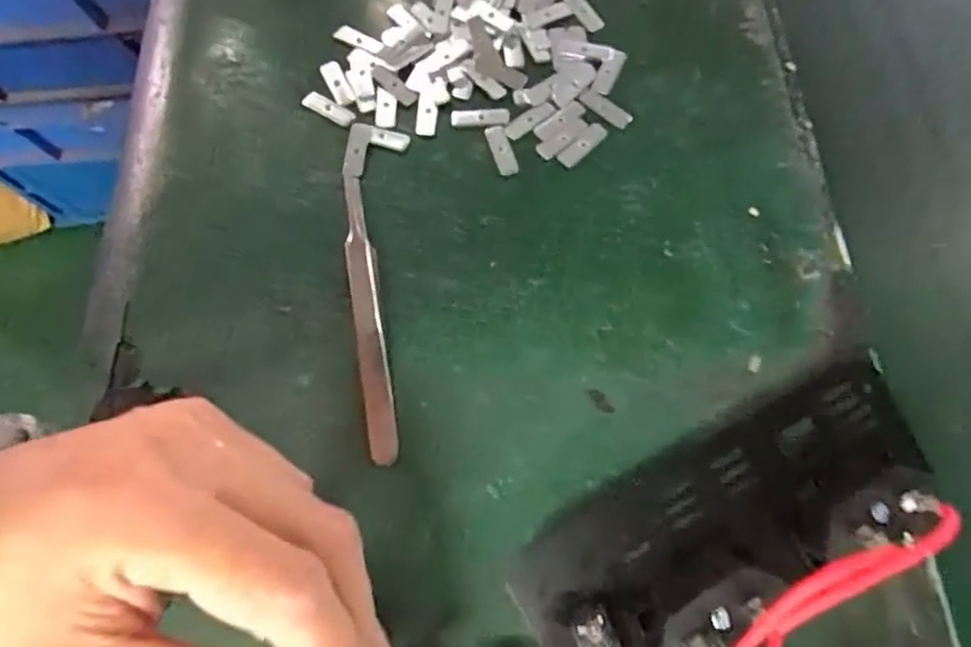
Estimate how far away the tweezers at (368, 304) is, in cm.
24.8
